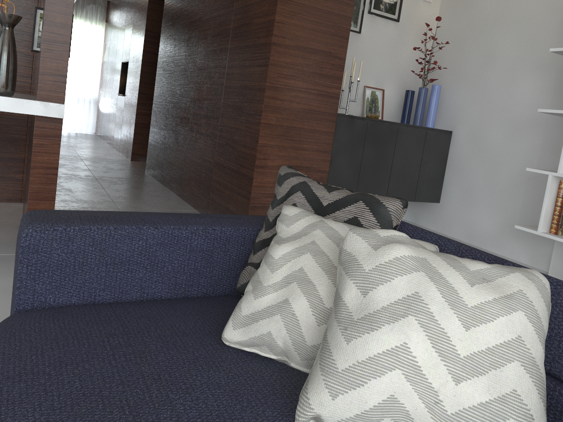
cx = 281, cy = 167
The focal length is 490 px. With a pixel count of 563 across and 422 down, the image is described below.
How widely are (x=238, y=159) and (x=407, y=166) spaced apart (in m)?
1.30

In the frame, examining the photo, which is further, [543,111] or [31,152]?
[543,111]

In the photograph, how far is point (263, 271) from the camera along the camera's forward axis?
1137 millimetres

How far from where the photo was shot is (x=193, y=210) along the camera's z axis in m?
3.89

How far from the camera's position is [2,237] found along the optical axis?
8.45 ft

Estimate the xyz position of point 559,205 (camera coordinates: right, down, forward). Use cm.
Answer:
(161, 22, 282)

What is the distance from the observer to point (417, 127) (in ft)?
12.0

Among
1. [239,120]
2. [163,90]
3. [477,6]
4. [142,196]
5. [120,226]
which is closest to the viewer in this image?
[120,226]

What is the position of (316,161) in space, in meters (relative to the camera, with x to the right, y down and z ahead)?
(0.23, -0.04, 3.23)

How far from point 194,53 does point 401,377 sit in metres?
3.84

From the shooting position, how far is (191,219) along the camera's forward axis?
55.5 inches

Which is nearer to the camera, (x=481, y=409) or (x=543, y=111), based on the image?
(x=481, y=409)

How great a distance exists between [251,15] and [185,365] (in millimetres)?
2673

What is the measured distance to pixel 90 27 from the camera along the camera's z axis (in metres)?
8.89

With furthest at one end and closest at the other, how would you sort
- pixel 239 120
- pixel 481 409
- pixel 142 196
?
pixel 142 196 → pixel 239 120 → pixel 481 409

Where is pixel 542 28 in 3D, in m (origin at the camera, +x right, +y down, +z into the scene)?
(1.75, -0.93, 3.26)

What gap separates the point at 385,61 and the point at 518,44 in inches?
38.1

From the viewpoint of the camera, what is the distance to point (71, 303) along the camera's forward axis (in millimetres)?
1237

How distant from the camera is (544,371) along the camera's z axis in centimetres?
82

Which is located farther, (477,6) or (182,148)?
(182,148)

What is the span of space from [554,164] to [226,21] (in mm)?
2464

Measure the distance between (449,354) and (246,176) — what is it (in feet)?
7.83

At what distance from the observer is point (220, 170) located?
352 centimetres
